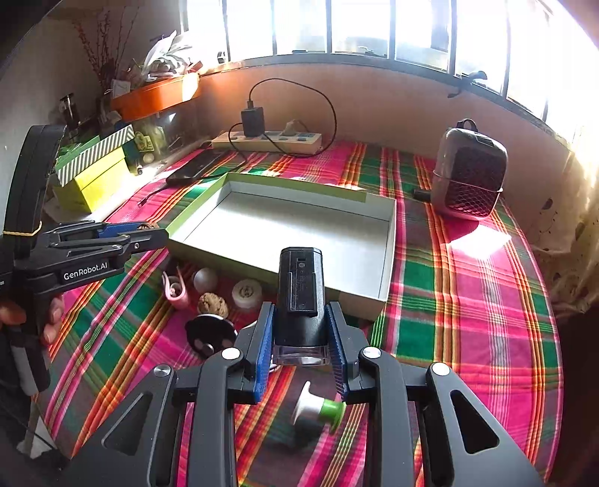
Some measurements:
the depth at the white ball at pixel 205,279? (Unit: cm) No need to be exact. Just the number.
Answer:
20
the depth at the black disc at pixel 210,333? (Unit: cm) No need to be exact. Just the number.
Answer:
16
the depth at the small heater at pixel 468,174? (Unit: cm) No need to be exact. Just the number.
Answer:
23
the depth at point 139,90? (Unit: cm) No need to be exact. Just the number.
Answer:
35
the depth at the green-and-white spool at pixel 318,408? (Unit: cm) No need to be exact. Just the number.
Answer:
12
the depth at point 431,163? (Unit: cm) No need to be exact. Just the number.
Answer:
43
